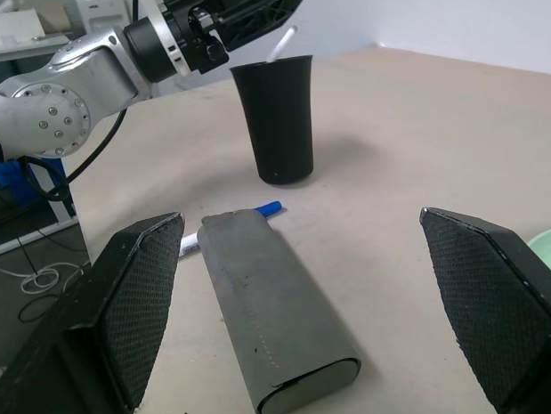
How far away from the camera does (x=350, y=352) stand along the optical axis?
0.181 metres

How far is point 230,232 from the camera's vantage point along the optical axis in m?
0.263

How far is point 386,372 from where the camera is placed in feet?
0.654

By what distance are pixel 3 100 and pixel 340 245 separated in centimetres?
27.2

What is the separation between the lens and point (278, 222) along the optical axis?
1.060ft

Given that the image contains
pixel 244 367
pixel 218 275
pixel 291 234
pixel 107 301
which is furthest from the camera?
pixel 291 234

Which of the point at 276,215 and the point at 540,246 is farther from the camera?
the point at 276,215

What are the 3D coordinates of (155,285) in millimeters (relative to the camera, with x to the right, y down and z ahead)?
(-27, 18, 79)

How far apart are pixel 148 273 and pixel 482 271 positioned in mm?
70

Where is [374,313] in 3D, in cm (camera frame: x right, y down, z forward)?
(6.5, 7.1, 23.3)

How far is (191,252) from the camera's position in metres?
0.301

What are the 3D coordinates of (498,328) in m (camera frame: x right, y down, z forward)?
(0.043, 0.024, 0.068)

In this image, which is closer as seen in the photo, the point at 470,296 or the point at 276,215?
the point at 470,296

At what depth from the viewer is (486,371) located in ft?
0.237

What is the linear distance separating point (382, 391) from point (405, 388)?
0.013 metres

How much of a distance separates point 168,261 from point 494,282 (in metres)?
0.074

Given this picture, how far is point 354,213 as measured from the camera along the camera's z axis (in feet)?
1.064

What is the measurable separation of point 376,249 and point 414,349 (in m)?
0.089

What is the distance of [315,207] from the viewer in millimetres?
338

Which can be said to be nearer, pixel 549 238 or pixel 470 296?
pixel 470 296

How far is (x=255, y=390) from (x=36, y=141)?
0.235 metres

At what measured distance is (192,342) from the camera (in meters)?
0.227

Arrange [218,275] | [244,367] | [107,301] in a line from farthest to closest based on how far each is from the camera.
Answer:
[218,275] → [244,367] → [107,301]
